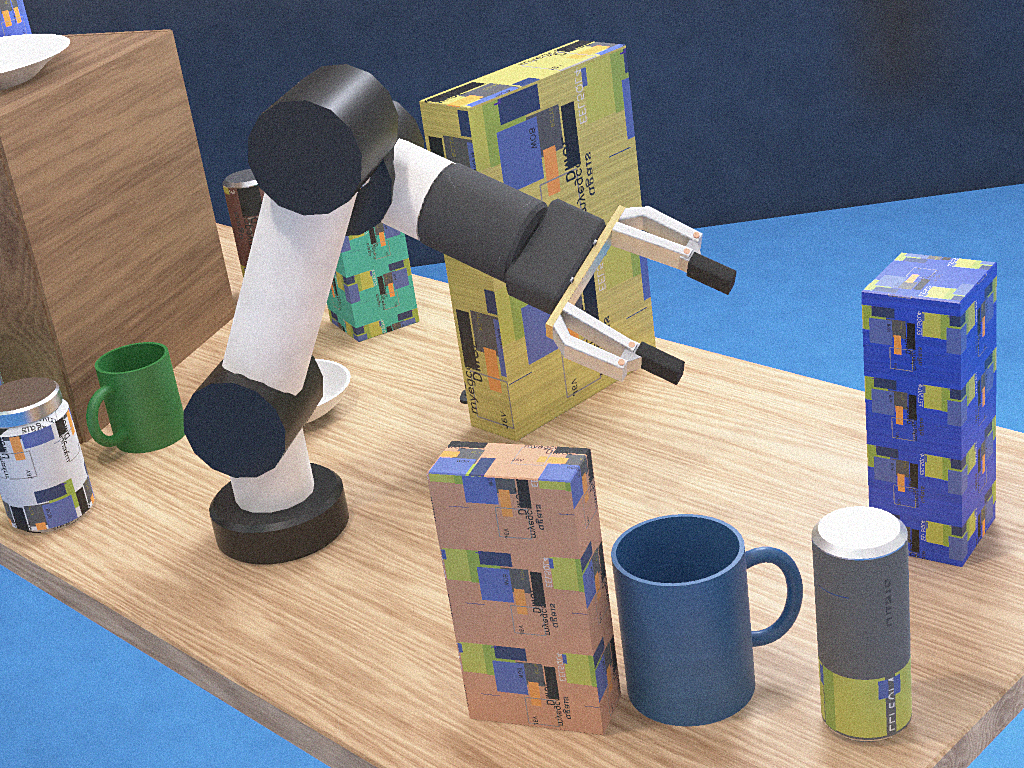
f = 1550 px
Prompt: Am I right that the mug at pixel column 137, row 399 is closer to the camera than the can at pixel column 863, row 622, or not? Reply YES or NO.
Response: NO

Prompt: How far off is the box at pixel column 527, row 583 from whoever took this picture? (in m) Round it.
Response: 0.9 m

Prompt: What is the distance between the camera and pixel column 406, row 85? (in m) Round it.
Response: 3.6 m

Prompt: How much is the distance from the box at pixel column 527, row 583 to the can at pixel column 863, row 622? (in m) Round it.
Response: 0.2 m

